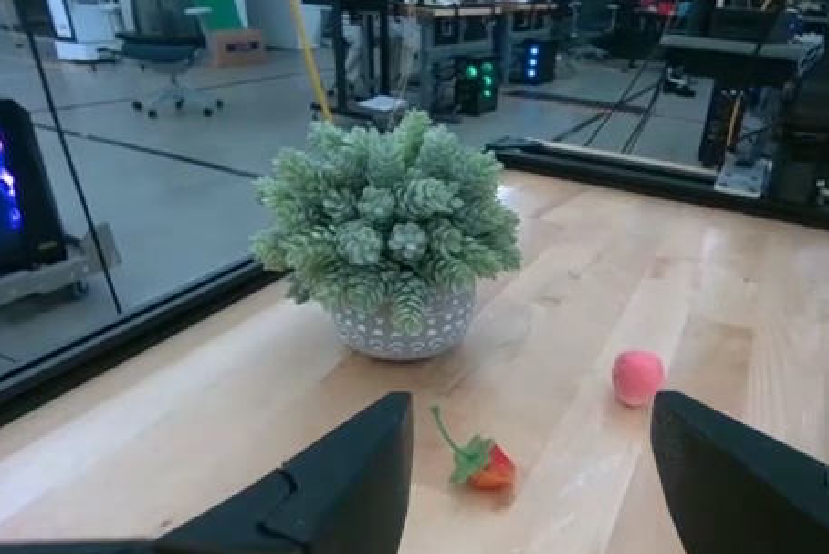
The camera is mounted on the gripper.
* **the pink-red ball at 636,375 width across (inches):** 1
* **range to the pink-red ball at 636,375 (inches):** 13
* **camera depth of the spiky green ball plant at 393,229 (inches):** 12
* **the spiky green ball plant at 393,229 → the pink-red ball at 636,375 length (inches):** 6
